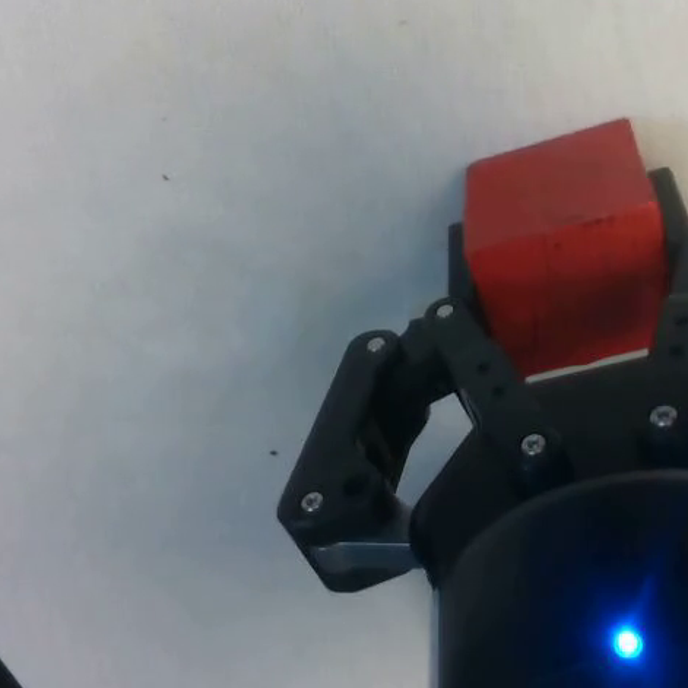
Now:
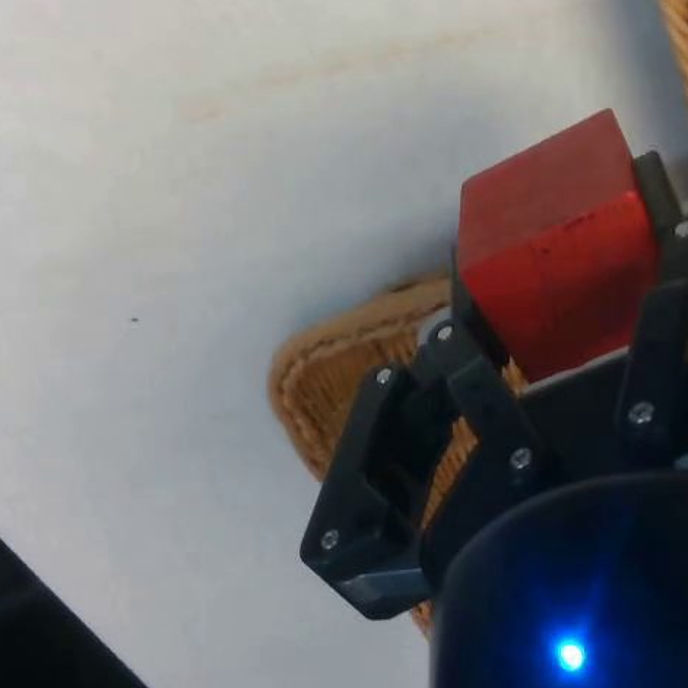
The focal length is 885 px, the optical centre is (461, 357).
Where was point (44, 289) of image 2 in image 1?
[168, 404]
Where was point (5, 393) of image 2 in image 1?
[67, 510]
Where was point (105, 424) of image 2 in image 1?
[188, 559]
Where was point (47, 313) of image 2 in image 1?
[161, 430]
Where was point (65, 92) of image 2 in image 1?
[288, 182]
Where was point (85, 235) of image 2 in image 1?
[248, 351]
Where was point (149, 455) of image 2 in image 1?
[231, 597]
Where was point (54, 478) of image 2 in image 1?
[97, 607]
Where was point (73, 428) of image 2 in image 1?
[144, 558]
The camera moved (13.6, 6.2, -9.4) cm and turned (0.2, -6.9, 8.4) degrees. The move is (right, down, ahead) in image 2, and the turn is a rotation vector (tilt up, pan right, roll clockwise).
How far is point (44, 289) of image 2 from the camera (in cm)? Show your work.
In image 1: (168, 404)
Lens distortion: small
With the camera's turn undone = (168, 404) rotated by (-0.2, 6.9, -8.4) degrees = (292, 439)
Shift in x = 292 - 44 = 248 px
Pixels from centre = 292 - 461 = -169 px
Depth = (focal length × move right - pixels from centre × move ahead) / shift = (885 × 13.6 - (-169) × (-9.4)) / 248 = (12036 - 1588.6) / 248 = 10447.4 / 248 = 42.1 cm
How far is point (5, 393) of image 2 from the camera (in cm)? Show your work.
In image 1: (67, 510)
Lens distortion: small
With the camera's turn undone = (67, 510) rotated by (-0.2, 6.9, -8.4) degrees = (213, 553)
Shift in x = 213 - 5 = 208 px
Pixels from centre = 213 - 461 = -248 px
Depth = (focal length × move right - pixels from centre × move ahead) / shift = (885 × 13.6 - (-248) × (-9.4)) / 208 = (12036 - 2331.2) / 208 = 9704.8 / 208 = 46.7 cm
